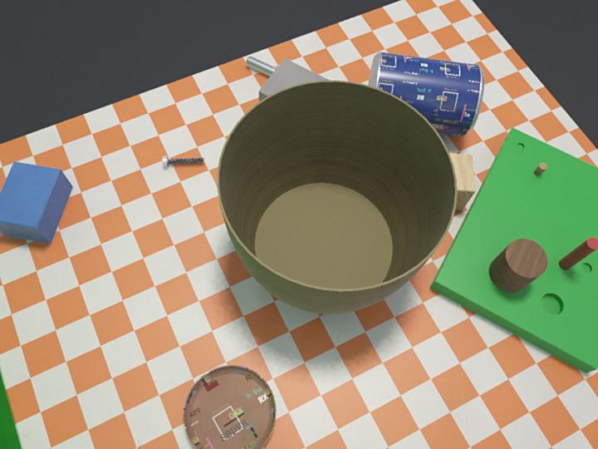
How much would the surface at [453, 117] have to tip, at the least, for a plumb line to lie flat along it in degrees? 21
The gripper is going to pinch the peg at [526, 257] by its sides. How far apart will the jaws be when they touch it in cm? 3.7
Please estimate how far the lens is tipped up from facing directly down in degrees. 25
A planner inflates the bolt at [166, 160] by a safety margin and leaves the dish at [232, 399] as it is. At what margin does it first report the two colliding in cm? 21.1
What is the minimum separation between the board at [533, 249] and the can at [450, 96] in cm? 3.7
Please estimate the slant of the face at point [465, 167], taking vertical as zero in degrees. 90
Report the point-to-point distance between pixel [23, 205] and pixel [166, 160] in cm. 13.9
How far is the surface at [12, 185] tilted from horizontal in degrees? 0
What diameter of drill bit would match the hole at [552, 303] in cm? 2.1
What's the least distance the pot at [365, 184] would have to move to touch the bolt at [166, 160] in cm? 7.7
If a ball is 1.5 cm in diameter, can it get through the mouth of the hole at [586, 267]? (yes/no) no
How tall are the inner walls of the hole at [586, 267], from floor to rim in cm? 0.4
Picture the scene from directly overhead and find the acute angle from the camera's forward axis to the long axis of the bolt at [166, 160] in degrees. 81
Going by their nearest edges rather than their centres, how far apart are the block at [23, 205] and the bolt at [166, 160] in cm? 9.2
